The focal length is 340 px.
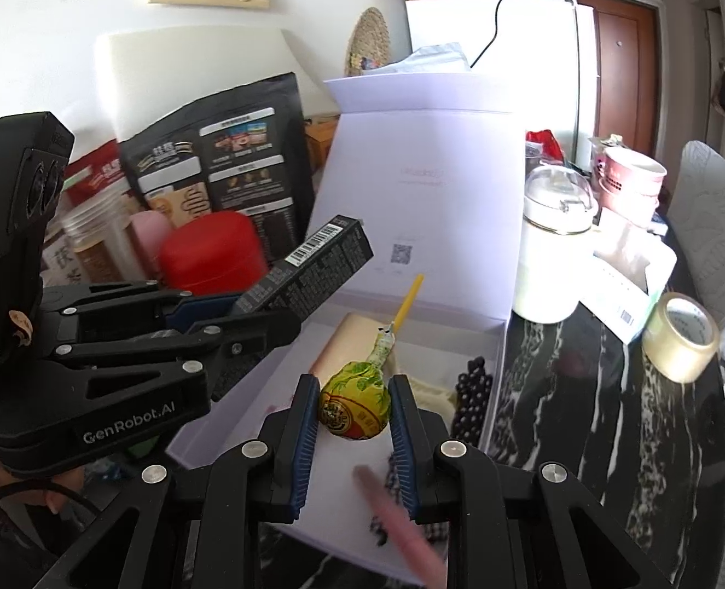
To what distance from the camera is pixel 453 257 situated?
0.304m

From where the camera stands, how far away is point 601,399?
0.258 m

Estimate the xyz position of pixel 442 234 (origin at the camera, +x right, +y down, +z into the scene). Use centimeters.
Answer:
(7.6, -5.7, 31.2)

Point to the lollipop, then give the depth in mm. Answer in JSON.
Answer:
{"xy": [354, 403], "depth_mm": 107}

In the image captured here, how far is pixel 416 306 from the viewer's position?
31.4 centimetres

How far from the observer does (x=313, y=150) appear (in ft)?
1.646

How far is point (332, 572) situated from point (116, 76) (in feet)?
1.910

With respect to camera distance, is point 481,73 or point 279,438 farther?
point 481,73

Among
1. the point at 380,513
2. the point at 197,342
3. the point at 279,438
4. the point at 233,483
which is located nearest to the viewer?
the point at 233,483

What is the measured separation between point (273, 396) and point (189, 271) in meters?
0.146

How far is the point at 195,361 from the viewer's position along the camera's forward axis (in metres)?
0.101

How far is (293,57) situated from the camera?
0.501m

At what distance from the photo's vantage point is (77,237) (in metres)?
0.192

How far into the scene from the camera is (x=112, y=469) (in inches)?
9.32

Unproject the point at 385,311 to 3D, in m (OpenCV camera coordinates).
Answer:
(0.023, 0.017, 0.333)

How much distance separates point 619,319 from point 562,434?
6.36 inches

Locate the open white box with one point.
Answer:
[491,354]

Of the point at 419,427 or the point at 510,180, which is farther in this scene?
the point at 510,180

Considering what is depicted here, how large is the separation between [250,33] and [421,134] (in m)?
0.387
